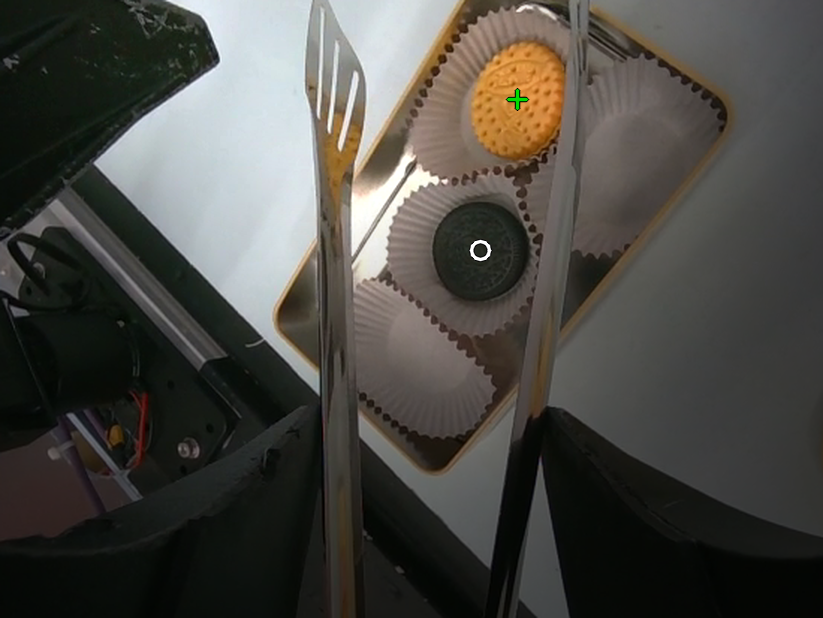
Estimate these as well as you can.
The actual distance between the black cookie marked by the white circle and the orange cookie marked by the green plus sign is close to 6.7 cm.
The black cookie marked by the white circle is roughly 4.7 cm across.
